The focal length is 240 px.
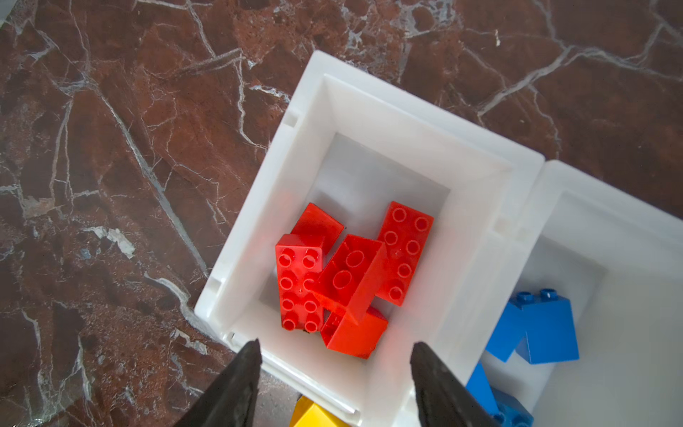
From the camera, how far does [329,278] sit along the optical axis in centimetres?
16.0

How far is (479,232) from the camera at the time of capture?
0.115 metres

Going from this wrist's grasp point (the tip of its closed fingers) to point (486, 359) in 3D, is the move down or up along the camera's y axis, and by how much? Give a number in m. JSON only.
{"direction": "down", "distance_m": 0.052}

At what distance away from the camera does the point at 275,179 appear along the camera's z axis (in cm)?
12.3

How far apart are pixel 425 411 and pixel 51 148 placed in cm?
35.1

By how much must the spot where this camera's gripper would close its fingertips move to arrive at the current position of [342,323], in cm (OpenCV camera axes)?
(0.7, 1.8, 6.6)

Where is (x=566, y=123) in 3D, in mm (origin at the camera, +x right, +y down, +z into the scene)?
(175, -64, 180)

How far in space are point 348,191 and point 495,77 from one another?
0.141 meters

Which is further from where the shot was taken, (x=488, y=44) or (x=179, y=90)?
(x=179, y=90)

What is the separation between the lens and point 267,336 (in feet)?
0.543

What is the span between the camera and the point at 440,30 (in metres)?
0.191

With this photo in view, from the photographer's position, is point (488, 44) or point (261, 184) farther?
point (488, 44)

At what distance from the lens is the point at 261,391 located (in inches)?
7.91

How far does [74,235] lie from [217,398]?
26.1cm

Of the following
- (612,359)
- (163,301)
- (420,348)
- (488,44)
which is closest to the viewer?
(420,348)

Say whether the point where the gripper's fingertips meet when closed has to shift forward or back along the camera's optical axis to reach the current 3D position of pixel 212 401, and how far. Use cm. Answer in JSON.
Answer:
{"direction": "back", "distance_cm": 3.0}

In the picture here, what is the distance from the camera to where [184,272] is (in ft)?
0.688

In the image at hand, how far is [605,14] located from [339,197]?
9.24 inches

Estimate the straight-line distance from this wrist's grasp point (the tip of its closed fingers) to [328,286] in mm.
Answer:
62

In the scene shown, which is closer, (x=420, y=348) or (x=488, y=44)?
(x=420, y=348)

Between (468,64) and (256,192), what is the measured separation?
0.188 m

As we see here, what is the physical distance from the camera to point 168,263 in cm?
21.1

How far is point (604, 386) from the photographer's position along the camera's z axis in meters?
0.146

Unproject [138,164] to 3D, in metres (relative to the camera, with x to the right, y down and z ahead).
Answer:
(-0.175, -0.042, 0.216)

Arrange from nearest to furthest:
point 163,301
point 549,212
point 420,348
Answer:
1. point 420,348
2. point 549,212
3. point 163,301

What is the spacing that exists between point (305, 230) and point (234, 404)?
0.118 m

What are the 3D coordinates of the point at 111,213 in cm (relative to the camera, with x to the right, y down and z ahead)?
(-20.1, -0.1, 21.8)
